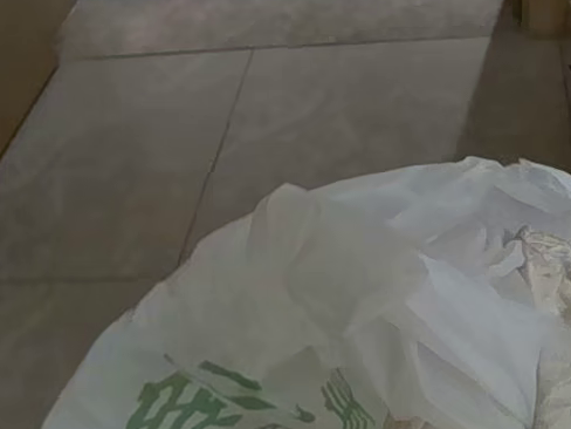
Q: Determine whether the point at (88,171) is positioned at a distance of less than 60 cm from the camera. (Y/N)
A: N
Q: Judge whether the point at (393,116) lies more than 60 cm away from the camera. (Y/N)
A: Y
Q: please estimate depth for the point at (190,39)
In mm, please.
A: 1695 mm
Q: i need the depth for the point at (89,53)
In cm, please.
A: 172.8 cm
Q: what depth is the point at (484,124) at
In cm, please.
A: 129.2 cm
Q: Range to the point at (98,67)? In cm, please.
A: 168.1 cm
